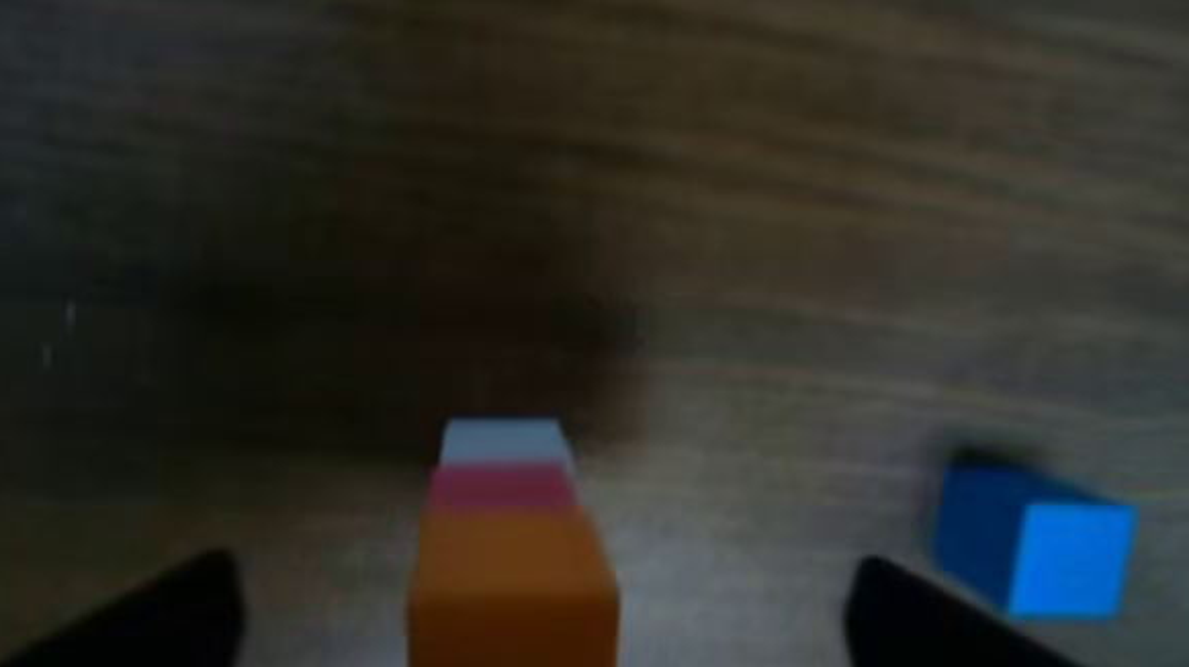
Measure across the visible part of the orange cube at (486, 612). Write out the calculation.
Real size ≈ 2.5 cm
Edge pixels: (408, 612), (619, 612)
Apparent size = 619 − 408 = 211 px
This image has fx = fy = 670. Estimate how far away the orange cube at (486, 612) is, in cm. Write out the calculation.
Distance = focal length × real size / apparent size = 670 × 2.5 / 211 = 7.9 cm
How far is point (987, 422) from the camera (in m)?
0.167
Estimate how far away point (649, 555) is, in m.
0.163
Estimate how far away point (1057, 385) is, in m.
0.167
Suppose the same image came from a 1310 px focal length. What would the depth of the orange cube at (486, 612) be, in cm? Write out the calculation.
Distance = focal length × real size / apparent size = 1310 × 2.5 / 211 = 15.5 cm
